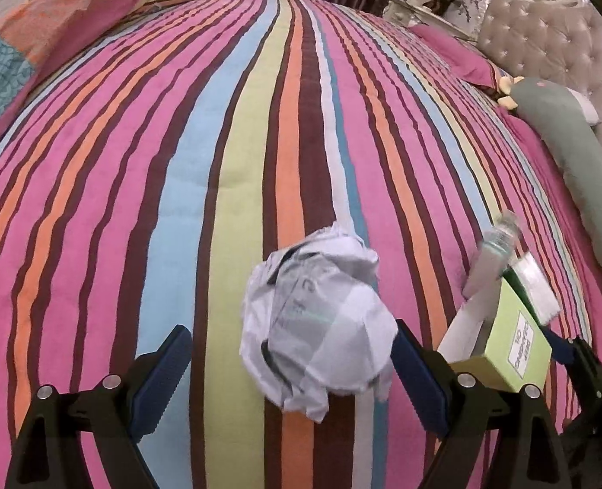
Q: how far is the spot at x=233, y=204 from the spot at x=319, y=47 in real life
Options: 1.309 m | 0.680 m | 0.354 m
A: 0.354 m
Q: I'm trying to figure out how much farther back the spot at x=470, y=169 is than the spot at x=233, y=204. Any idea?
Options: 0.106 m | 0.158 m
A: 0.106 m
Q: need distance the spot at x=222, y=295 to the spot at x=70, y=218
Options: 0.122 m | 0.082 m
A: 0.122 m
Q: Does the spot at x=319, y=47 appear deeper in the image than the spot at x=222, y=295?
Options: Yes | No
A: Yes
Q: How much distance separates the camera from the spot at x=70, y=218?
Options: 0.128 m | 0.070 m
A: 0.128 m
